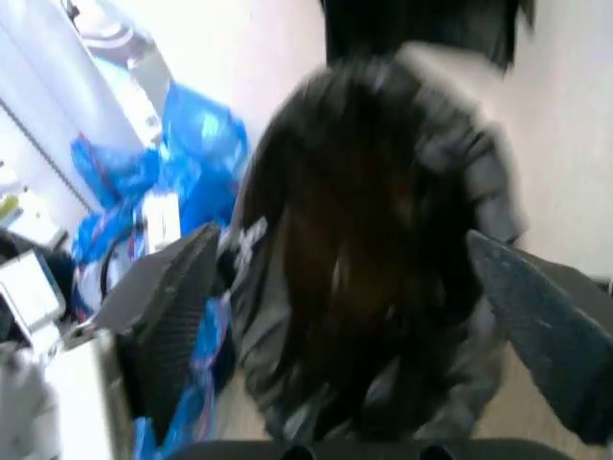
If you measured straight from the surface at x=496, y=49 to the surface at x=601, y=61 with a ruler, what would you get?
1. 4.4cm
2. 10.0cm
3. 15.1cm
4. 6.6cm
2. 10.0cm
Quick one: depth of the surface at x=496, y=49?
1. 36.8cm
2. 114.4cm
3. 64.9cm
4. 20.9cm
1. 36.8cm
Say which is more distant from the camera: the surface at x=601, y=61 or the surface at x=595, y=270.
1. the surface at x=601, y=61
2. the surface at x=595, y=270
2. the surface at x=595, y=270
